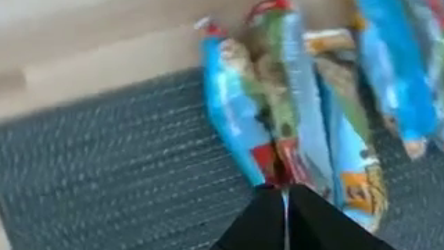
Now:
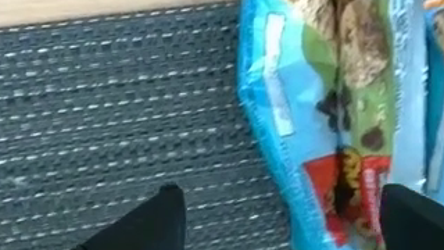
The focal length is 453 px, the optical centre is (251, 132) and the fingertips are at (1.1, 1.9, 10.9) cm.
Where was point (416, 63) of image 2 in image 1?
[309, 84]
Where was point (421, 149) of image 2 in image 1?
[322, 131]
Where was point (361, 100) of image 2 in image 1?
[276, 111]
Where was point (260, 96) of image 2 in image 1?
[221, 116]
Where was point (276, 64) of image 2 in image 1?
[227, 98]
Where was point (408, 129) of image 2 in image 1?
[311, 122]
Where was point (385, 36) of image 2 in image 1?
[283, 74]
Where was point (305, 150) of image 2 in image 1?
[250, 142]
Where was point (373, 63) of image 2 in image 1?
[279, 89]
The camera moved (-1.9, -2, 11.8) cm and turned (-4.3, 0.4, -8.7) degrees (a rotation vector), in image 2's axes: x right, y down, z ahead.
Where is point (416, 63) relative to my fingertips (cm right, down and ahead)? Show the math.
In image 1: (309, 84)
Lens distortion: small
With the camera's turn undone = (309, 84) rotated by (4.3, -0.4, 8.7) degrees = (316, 59)
Shift in x = 316 - 416 = -100 px
Pixels from centre = 316 - 251 = 65 px
Depth = (focal length × move right - pixels from centre × move ahead) / shift = (453 × (-1.9) - 65 × 11.8) / (-100) = (-860.7 - 767) / (-100) = -1627.7 / (-100) = 16.3 cm
Right of the camera = (x - centre x) × depth / focal length = (416 - 251) × 16.3 / 453 = 5.9 cm
Down from the camera = (y - centre y) × depth / focal length = (63 - 132) × 16.3 / 453 = -2.5 cm
Offset = (right, down, depth) - fingertips = (5.9, -2.5, 16.3) - (1.1, 1.9, 10.9) = (4.8, -4.4, 5.4) cm
Between the fingers? no
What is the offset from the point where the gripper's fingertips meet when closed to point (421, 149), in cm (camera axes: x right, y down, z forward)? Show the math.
In image 1: (322, 131)
Lens distortion: small
With the camera's turn undone = (322, 131) rotated by (4.3, -0.4, 8.7) degrees = (321, 108)
Shift in x = 321 - 421 = -100 px
Pixels from centre = 321 - 251 = 70 px
Depth = (focal length × move right - pixels from centre × move ahead) / shift = (453 × (-1.9) - 70 × 11.8) / (-100) = (-860.7 - 826) / (-100) = -1686.7 / (-100) = 16.9 cm
Right of the camera = (x - centre x) × depth / focal length = (421 - 251) × 16.9 / 453 = 6.3 cm
Down from the camera = (y - centre y) × depth / focal length = (149 - 132) × 16.9 / 453 = 0.6 cm
Offset = (right, down, depth) - fingertips = (6.3, 0.6, 16.9) - (1.1, 1.9, 10.9) = (5.2, -1.3, 6.0) cm
Between the fingers? no
